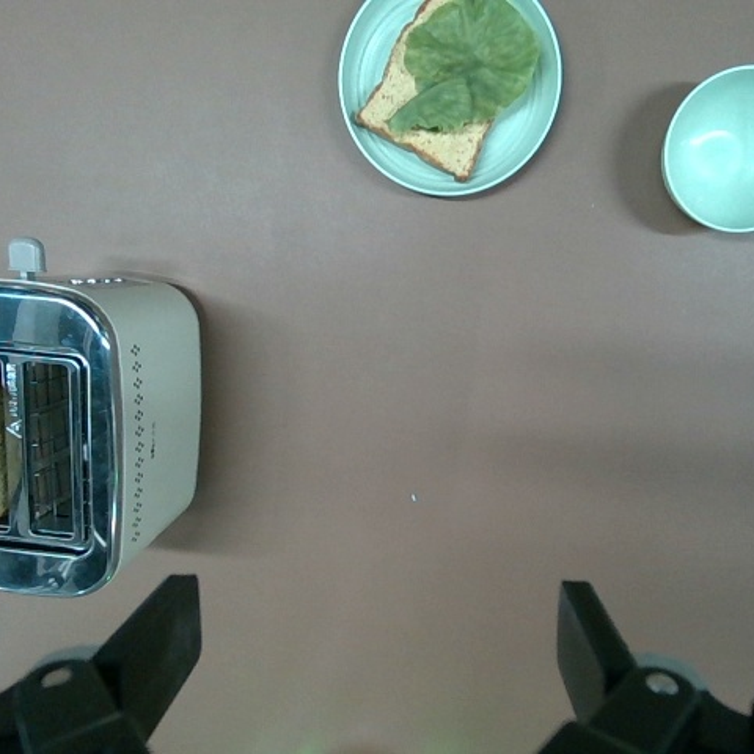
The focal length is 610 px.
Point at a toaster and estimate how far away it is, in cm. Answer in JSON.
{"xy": [93, 357], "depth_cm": 44.4}
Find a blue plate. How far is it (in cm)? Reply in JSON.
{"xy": [519, 129], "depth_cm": 55.3}
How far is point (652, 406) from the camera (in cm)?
60.8
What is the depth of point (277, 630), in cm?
67.8
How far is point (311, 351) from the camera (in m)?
0.615
